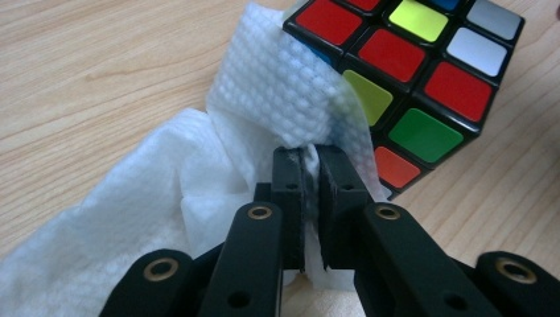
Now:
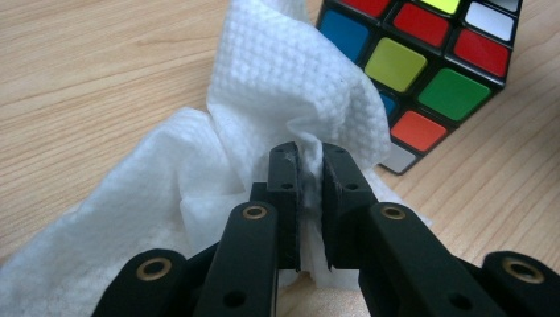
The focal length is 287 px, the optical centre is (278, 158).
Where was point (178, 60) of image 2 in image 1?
[132, 94]
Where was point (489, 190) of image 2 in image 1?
[475, 222]
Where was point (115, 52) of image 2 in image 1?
[61, 90]
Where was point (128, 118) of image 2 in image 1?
[75, 169]
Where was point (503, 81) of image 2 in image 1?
[479, 127]
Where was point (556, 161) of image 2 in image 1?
[549, 181]
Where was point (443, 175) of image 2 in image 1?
[424, 207]
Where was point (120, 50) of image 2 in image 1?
[67, 88]
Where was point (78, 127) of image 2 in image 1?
[17, 185]
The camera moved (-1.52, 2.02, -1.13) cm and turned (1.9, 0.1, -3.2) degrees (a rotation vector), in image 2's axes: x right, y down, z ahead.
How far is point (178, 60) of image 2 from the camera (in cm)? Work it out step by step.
In image 1: (132, 94)
Lens distortion: small
With the camera's turn undone = (132, 94) rotated by (-1.9, -0.1, 3.2) degrees = (136, 96)
Parallax in x = 136 − 178 = -42 px
Pixels from centre = 136 − 278 = -142 px
Depth = (focal length × move right − pixels from centre × move ahead) / parallax = (287 × (-1.52) − (-142) × (-1.13)) / (-42) = (-436.24 − 160.46) / (-42) = -596.7 / (-42) = 14.2 cm
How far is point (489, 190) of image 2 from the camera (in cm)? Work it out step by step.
In image 1: (475, 222)
Lens distortion: small
With the camera's turn undone = (475, 222) rotated by (-1.9, -0.1, 3.2) degrees = (472, 243)
Parallax in y = 243 − 190 = 53 px
Pixels from centre = 243 − 158 = 85 px
Depth = (focal length × move down − pixels from centre × move ahead) / parallax = (287 × 2.02 − 85 × (-1.13)) / 53 = (579.74 − (-96.05)) / 53 = 675.79 / 53 = 12.8 cm
